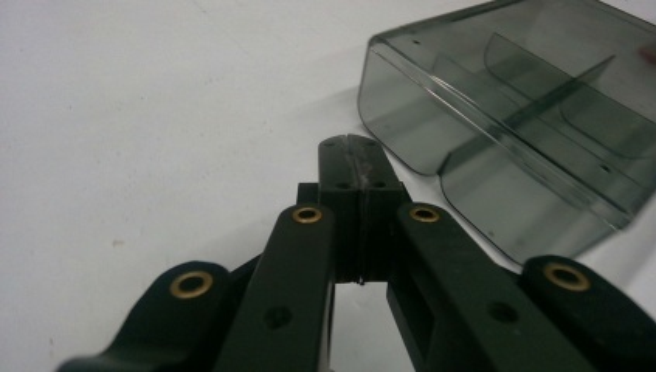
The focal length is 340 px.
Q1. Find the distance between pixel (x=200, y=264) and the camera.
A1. About 6.6 cm

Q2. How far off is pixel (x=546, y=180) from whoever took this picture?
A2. About 11.6 cm

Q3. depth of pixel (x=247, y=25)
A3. About 24.1 cm

